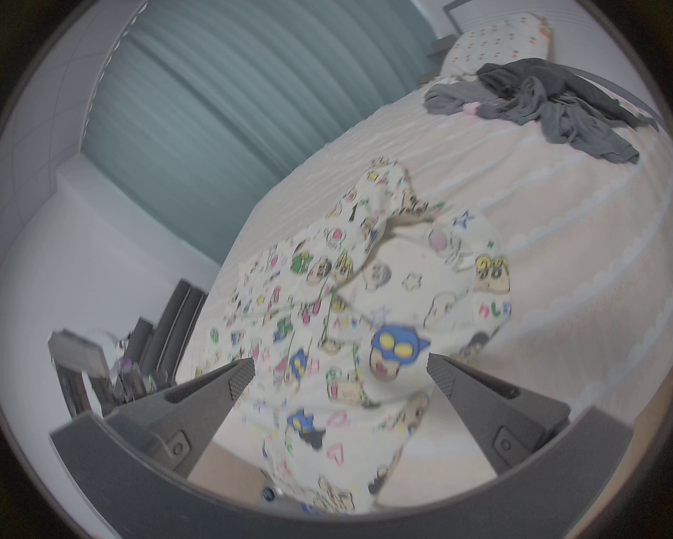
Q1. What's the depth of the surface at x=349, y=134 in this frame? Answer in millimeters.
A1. 854 mm.

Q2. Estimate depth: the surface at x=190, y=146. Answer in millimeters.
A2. 1135 mm.

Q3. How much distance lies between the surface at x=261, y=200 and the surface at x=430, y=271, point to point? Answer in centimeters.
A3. 142.8 cm.

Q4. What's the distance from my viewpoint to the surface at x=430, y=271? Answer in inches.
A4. 7.4 in.

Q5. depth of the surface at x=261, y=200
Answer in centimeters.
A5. 131.2 cm.

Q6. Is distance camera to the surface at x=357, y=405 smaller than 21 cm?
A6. Yes.

